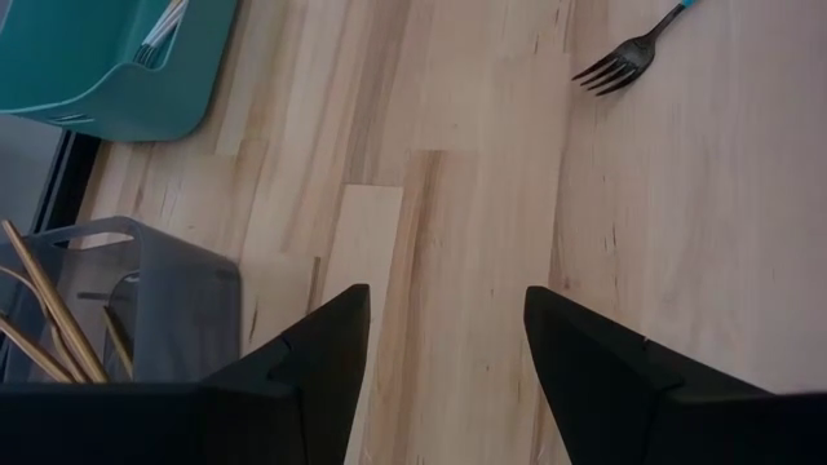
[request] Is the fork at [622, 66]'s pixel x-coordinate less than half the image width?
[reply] No
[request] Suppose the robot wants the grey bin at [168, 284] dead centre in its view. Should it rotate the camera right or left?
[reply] Left
